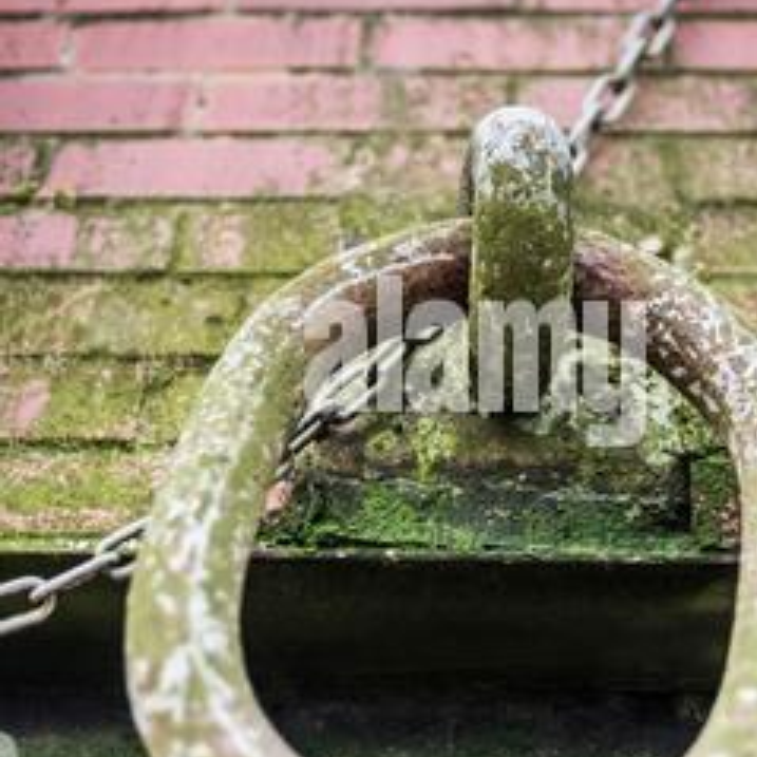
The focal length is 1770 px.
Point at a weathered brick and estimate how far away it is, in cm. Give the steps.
Location: (216, 45)
Edges: (77, 45), (356, 42)
Size in the image = √((356 − 77)² + (45 − 42)²) = 279 px
Actual size ≈ 21.3 cm
Depth = focal length × actual size ÷ size in the image = 1770 × 21.3 ÷ 279 = 135.1 cm
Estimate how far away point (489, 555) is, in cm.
108.0
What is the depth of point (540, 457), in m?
1.124
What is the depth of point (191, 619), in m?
0.842
